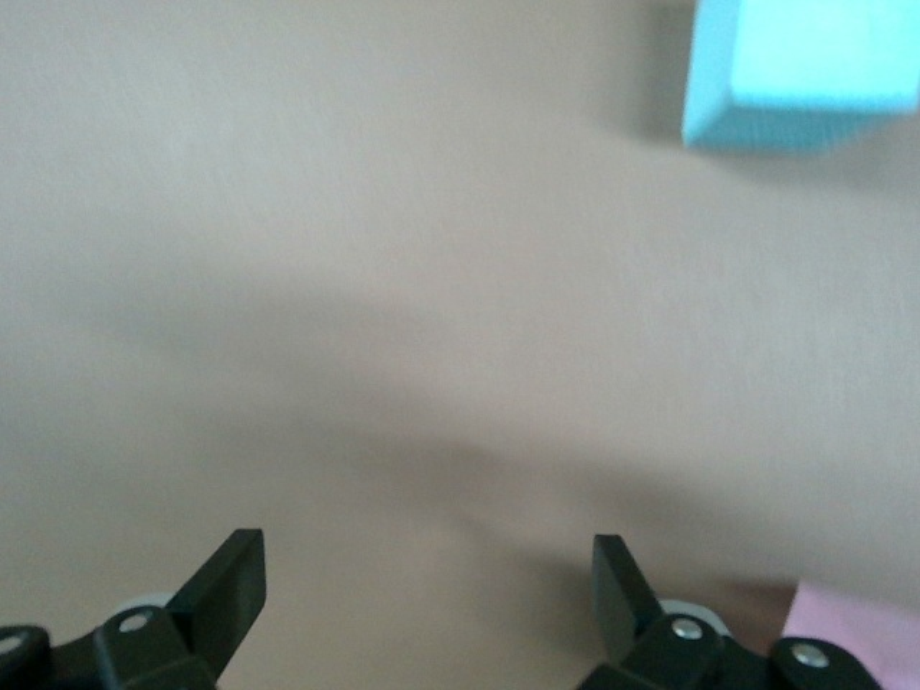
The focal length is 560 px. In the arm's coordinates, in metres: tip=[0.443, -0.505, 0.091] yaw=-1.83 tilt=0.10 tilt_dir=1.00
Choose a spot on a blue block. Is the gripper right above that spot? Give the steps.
Blue block: pixel (801, 79)
Going straight down, the gripper lands at: (464, 470)
Error right in the image: about 0.124 m
Error up in the image: about 0.151 m
Image right, in the arm's axes = (cos(yaw), sin(yaw)) = (cos(-1.83), sin(-1.83)) = (-0.256, -0.967)
Image up, in the arm's axes = (-sin(yaw), cos(yaw)) = (0.967, -0.256)
Move = error right * image right + error up * image up = 0.124 * (-0.256, -0.967) + 0.151 * (0.967, -0.256) = (0.114, -0.159) m
Target = tip + move = (0.443, -0.505) + (0.114, -0.159) = (0.557, -0.664) m
Distance to move = sqrt(0.114^2 + (-0.159)^2) = 0.196 m
Lined up (within 0.02 m)? 0.196 >= 0.02, so no
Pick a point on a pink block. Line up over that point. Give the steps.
Pink block: pixel (858, 633)
Going straight down, the gripper lands at: (464, 470)
Error right in the image: about 0.179 m
Error up in the image: about -0.075 m
Image right, in the arm's axes = (cos(yaw), sin(yaw)) = (cos(-1.83), sin(-1.83)) = (-0.256, -0.967)
Image up, in the arm's axes = (-sin(yaw), cos(yaw)) = (0.967, -0.256)
Move = error right * image right + error up * image up = 0.179 * (-0.256, -0.967) + (-0.075) * (0.967, -0.256) = (-0.118, -0.154) m
Target = tip + move = (0.443, -0.505) + (-0.118, -0.154) = (0.325, -0.659) m
Distance to move = sqrt((-0.118)^2 + (-0.154)^2) = 0.194 m
Already lined up (within 0.02 m)? 0.194 >= 0.02, so no
